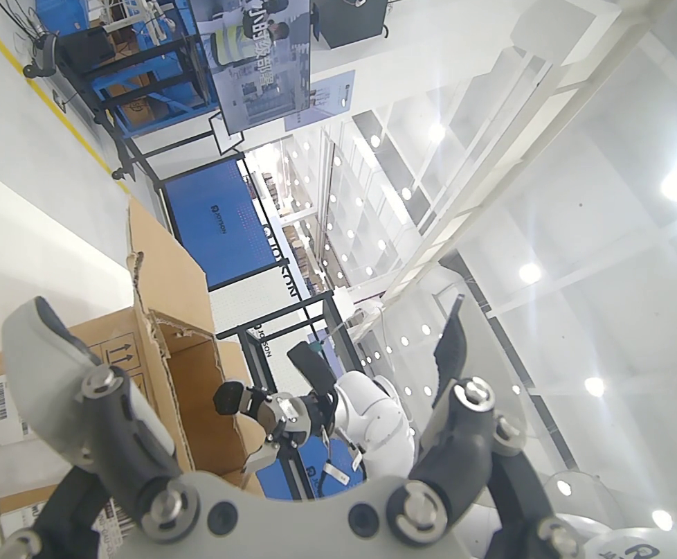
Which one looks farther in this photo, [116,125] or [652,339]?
[652,339]

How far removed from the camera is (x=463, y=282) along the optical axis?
20.330 ft

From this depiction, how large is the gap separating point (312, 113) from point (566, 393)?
5.303 metres

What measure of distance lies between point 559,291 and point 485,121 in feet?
8.613

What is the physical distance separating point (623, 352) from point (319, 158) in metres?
5.098

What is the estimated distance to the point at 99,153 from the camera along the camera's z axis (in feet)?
7.663

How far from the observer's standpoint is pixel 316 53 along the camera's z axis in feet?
10.786

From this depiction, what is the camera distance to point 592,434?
491.7cm

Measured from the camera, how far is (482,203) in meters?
5.694

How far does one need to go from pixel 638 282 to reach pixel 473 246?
2.315m

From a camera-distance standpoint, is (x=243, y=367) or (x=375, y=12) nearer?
(x=243, y=367)

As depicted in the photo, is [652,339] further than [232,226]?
Yes

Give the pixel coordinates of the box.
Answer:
[176,336]

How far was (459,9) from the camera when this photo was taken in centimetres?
351.8

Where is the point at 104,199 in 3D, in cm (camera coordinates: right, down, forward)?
(-168.7, -58.6, 218.1)

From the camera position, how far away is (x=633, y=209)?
4.341 m

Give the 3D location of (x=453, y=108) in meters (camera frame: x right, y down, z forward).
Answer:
(1.546, -2.313, 4.665)

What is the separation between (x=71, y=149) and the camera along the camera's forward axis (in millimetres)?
1923
